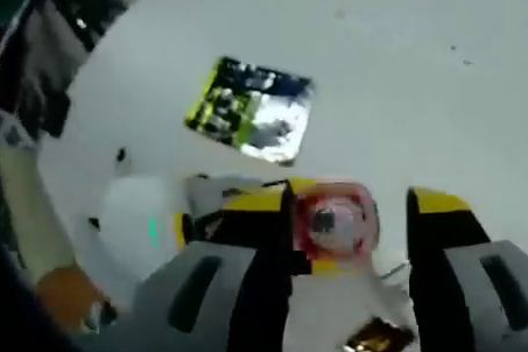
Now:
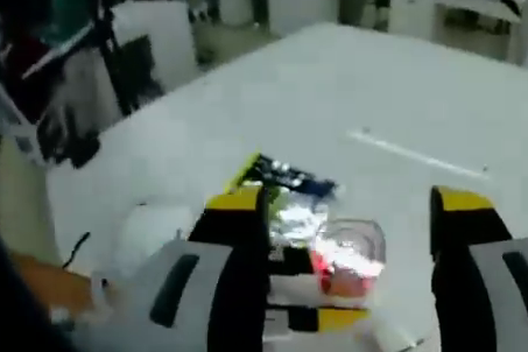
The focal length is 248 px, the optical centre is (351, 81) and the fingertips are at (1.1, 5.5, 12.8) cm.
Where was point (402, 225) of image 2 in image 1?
[382, 130]
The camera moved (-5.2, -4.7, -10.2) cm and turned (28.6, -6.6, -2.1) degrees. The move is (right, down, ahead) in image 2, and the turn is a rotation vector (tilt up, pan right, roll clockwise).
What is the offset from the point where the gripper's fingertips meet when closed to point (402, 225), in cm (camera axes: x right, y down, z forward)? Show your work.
Match in image 1: (382, 130)
Lens distortion: too large to triangulate
Depth ~ 29.2 cm
Right of the camera ~ 7.1 cm
Down from the camera ~ 19.7 cm
From the fingertips = (right, down, depth) - fingertips = (7.1, 19.7, 29.2) - (1.1, 5.5, 12.8) = (6.0, 14.2, 16.4) cm
Between the fingers? no
